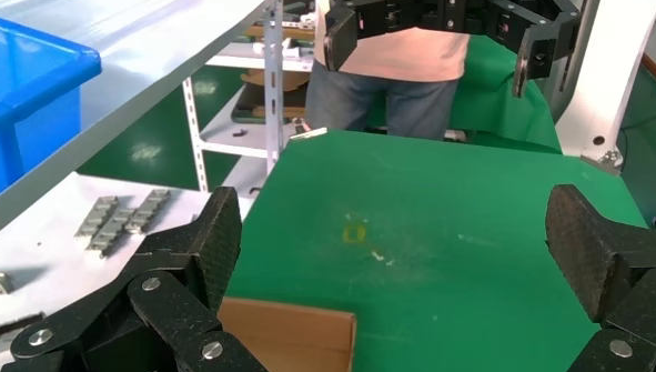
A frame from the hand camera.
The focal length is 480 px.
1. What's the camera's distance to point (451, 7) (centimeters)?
Roughly 30.1 centimeters from the viewpoint.
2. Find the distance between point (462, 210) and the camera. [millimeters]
Around 732 millimeters.
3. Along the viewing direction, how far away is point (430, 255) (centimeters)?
About 65.4 centimeters.
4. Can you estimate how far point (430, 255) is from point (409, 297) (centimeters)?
About 8.0 centimeters.
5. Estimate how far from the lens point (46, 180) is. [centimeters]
Roughly 33.1 centimeters.
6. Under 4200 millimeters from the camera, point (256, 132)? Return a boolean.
true
